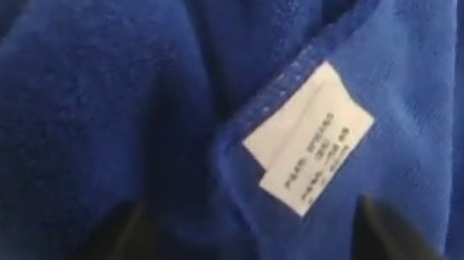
the on-screen vertical direction for getting the small white tag at pixel x=333, y=126 to the blue towel at pixel x=71, y=19 is up
The correct sideways move for the gripper to avoid the small white tag at pixel x=333, y=126 is to the left.
Compared with the blue towel at pixel x=71, y=19, the jaws are further to the right in the image.
